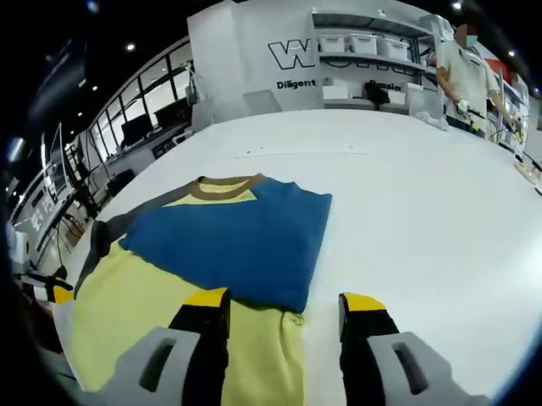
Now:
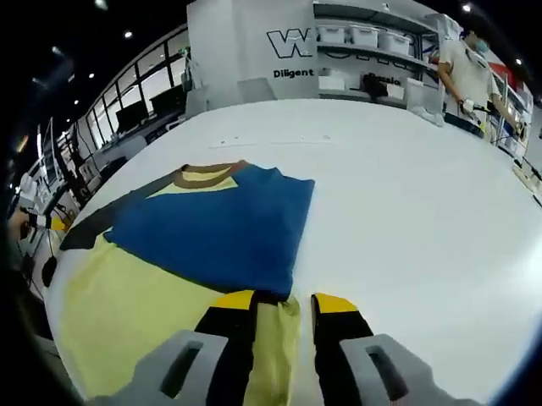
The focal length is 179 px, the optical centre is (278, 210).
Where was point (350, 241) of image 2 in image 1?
[393, 274]
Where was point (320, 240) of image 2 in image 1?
[366, 276]
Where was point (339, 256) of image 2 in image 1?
[385, 291]
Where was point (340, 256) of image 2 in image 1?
[387, 291]
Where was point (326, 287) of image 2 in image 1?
hidden
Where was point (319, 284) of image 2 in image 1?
hidden
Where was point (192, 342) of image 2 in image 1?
on the gripper
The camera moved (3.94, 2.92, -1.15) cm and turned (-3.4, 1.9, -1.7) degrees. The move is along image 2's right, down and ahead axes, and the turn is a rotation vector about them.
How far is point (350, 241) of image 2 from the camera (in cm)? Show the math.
In image 1: (393, 274)
Lens distortion: too large to triangulate
Depth ≈ 16.6 cm
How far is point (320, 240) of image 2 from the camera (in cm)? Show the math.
In image 1: (366, 276)
Lens distortion: too large to triangulate
Depth ≈ 17.5 cm
